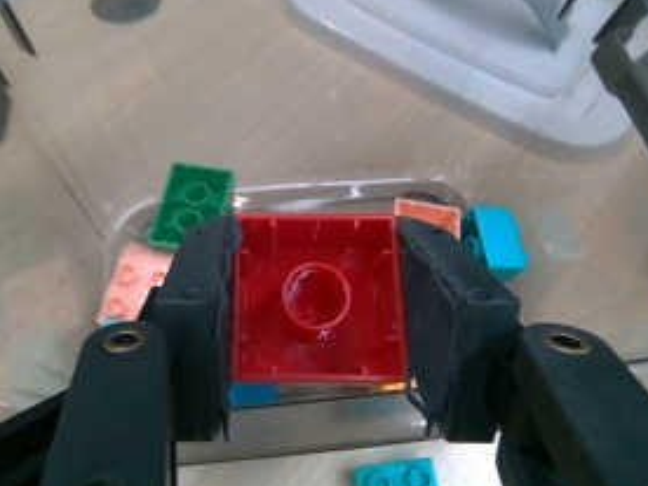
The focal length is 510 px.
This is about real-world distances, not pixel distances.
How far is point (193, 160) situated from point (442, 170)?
0.469 ft

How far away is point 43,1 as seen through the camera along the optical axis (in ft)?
0.539

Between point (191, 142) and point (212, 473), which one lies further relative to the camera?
point (191, 142)

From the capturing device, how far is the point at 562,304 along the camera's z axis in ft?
0.887

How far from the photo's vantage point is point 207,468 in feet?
0.718

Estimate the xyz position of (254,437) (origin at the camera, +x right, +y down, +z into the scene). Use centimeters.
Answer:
(-1.4, 3.8, 9.9)

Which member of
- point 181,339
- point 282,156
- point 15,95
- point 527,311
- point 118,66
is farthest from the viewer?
point 282,156

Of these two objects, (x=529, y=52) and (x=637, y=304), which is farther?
(x=529, y=52)

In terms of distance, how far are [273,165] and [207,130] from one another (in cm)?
4.2

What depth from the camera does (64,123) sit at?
7.91 inches

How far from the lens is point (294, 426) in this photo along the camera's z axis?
10.6 cm

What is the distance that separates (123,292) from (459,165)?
19.9 centimetres

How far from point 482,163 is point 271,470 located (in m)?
0.204

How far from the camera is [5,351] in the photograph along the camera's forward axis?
0.477 feet

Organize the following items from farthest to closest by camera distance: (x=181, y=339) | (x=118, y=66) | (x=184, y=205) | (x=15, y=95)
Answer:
(x=184, y=205) > (x=118, y=66) > (x=15, y=95) > (x=181, y=339)

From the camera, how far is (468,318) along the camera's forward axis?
0.076 metres

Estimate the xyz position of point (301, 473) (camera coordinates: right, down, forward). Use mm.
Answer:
(-10, 99, 220)

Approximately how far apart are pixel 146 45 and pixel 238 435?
164 mm

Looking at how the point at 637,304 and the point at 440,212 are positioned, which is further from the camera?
the point at 637,304

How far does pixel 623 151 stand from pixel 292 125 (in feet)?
0.648

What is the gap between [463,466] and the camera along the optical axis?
229 mm

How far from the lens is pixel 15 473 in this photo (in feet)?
0.194

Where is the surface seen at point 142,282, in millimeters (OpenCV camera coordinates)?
(-83, 18, 226)
